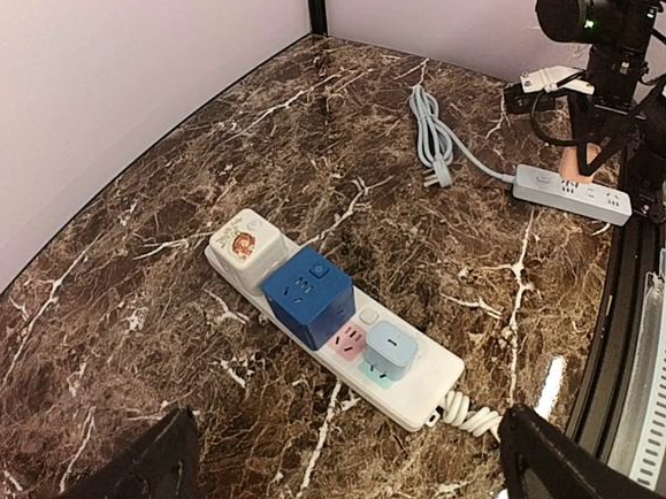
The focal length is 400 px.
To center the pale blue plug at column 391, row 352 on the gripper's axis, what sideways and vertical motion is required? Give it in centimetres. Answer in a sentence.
Aligning the claw with the pale blue plug at column 391, row 352 in the gripper frame takes 3.4 centimetres right and 12.9 centimetres down.
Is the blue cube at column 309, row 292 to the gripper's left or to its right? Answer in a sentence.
Measured against the claw, the blue cube at column 309, row 292 lies left.
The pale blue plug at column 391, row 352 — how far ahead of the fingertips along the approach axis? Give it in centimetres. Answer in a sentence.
The along-axis distance from the fingertips to the pale blue plug at column 391, row 352 works out to 17.4 centimetres.
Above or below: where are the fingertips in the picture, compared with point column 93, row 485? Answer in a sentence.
In the picture, the fingertips are above point column 93, row 485.
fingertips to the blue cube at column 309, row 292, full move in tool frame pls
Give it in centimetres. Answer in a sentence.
The hand-frame displacement from the fingertips to the blue cube at column 309, row 292 is 3.3 centimetres left, 9.7 centimetres down and 21.2 centimetres forward.
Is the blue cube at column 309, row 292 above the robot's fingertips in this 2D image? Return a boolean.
True.
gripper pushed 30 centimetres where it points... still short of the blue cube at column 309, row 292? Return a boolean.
False
